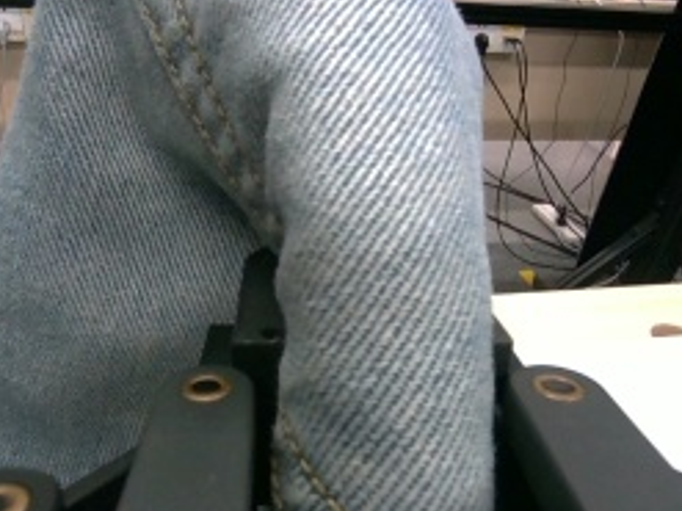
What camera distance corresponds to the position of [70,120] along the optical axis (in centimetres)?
9.5

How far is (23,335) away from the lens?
0.347ft

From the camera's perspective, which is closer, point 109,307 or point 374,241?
point 374,241

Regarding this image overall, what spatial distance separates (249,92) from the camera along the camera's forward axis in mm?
78

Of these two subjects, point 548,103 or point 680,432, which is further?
point 548,103

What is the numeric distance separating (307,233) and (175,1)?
4.2 cm

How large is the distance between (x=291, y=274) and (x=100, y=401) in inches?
2.26

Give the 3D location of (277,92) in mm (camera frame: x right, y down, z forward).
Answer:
(-8, -20, 74)

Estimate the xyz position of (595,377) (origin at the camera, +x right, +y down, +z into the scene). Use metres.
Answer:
(0.208, 0.100, 0.510)

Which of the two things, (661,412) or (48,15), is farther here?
(661,412)

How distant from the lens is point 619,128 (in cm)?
178.4

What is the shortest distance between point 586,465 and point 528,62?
1726mm

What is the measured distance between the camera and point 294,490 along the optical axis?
0.069m

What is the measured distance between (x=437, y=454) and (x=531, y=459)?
0.036ft

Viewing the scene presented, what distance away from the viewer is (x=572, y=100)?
171.3 cm

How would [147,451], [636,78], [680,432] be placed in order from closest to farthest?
[147,451], [680,432], [636,78]

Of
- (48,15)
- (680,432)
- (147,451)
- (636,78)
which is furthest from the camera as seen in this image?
(636,78)

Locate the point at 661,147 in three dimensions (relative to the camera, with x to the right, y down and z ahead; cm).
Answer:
(71.6, -24.3, 139.7)

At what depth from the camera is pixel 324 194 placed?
0.227 ft

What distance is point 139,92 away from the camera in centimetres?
9.2

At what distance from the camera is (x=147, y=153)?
0.096m
